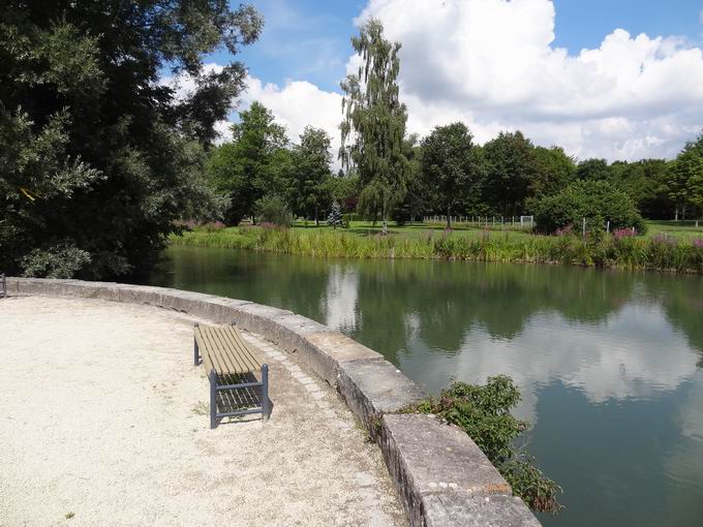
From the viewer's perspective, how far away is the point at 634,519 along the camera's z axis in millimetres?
4332

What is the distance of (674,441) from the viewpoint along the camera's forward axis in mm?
5770

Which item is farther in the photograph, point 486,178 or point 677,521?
point 486,178

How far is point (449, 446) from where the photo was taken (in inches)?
127

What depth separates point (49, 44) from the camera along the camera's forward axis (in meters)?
10.4

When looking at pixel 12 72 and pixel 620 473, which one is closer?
pixel 620 473

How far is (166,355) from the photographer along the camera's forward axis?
585 centimetres

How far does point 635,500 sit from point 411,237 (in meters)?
24.2

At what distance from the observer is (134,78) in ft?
45.1

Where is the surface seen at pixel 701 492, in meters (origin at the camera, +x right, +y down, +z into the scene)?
(3.20, 2.09, 4.74)

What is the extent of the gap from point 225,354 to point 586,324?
387 inches

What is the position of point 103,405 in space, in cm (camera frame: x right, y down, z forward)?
(-208, 119, 435)

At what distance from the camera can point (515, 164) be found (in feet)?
151

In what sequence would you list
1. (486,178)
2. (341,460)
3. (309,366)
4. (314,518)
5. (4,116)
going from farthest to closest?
(486,178), (4,116), (309,366), (341,460), (314,518)

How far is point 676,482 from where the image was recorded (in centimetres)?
492

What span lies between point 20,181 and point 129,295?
4.03m

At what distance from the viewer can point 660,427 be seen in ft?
20.1

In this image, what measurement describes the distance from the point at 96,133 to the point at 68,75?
181 cm

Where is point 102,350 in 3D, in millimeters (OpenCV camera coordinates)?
(-2868, 1008, 5977)

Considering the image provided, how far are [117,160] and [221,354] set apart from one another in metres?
9.33

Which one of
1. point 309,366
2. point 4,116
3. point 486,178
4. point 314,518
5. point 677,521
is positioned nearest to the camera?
point 314,518

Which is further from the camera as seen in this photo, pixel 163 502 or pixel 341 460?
pixel 341 460

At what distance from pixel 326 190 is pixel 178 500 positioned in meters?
42.5
